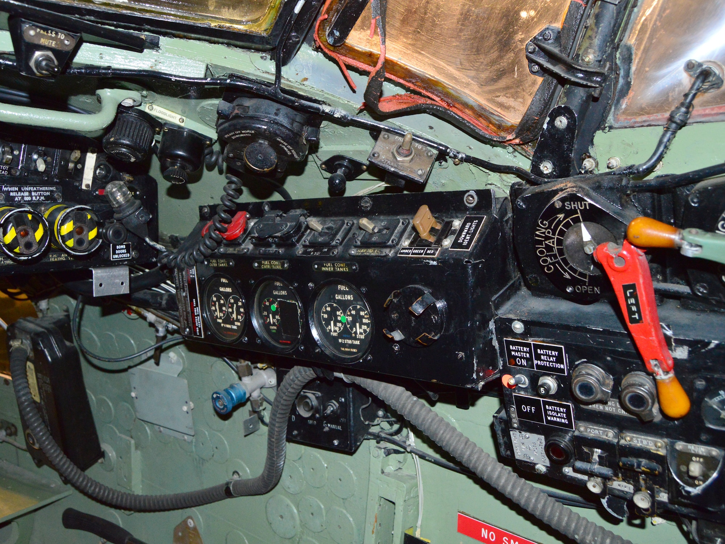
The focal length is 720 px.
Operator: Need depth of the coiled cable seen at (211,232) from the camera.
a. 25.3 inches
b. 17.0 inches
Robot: a.
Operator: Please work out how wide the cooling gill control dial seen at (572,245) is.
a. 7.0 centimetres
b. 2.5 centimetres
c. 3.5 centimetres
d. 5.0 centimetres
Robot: a.
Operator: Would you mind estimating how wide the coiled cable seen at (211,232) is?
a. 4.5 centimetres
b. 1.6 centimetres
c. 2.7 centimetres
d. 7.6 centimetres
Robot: b.
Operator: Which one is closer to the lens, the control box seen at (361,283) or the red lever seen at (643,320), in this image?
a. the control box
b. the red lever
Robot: b.
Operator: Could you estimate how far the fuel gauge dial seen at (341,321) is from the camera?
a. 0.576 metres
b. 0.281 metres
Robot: a.
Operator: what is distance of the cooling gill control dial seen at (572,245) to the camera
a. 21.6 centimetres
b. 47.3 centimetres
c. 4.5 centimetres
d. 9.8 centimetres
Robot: b.
